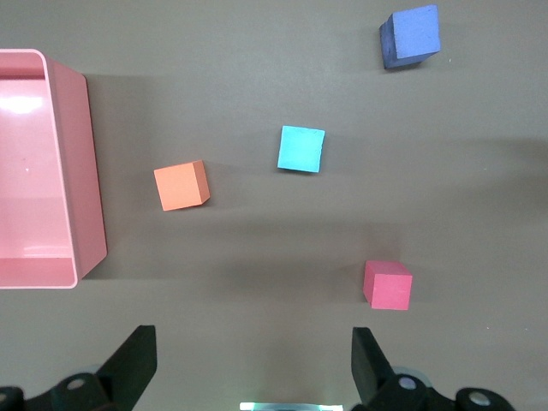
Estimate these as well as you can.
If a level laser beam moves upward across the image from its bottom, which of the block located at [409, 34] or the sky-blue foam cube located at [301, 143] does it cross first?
the sky-blue foam cube

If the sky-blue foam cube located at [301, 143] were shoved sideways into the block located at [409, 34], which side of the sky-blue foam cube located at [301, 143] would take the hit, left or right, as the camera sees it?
right

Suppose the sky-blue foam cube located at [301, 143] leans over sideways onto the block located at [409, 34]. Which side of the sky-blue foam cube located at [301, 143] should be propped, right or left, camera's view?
right

